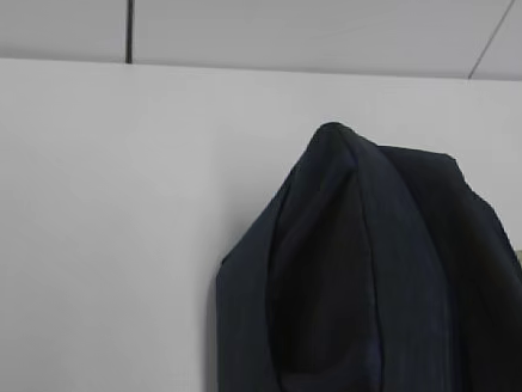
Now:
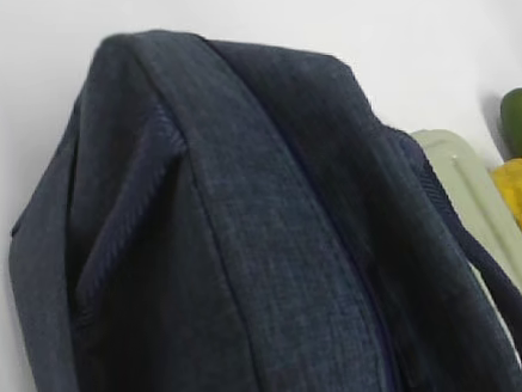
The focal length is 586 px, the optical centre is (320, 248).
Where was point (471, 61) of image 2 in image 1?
out of view
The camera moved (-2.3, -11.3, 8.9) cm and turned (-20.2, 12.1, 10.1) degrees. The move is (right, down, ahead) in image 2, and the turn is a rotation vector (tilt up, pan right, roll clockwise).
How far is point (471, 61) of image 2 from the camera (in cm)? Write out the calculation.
Match in image 1: out of view, so can't triangulate
Depth by eye ≈ 49.4 cm
